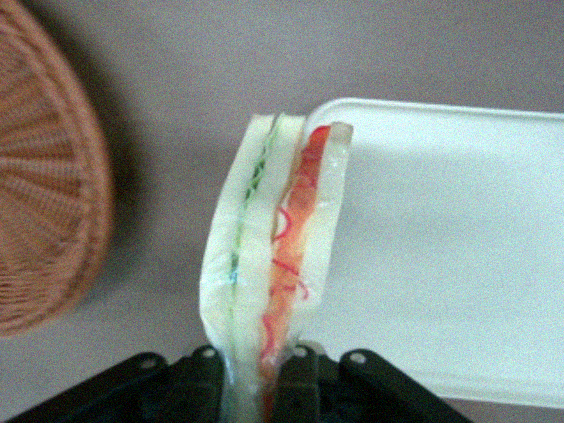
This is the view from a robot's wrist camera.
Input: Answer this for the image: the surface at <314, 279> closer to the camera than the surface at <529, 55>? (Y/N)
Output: Y
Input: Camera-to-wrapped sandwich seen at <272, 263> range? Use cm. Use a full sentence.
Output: The camera is 11.9 cm from the wrapped sandwich seen at <272, 263>.
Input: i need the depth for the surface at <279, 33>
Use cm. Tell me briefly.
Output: The depth is 24.1 cm.
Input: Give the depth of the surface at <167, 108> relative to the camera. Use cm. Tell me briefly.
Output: It's roughly 26.2 cm from the lens.
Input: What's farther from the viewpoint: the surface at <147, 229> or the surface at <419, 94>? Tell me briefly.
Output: It would be the surface at <147, 229>.
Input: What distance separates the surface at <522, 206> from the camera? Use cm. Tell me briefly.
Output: The depth is 26.9 cm.
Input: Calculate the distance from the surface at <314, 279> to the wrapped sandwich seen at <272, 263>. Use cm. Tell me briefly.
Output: I'd say 1.6 cm.
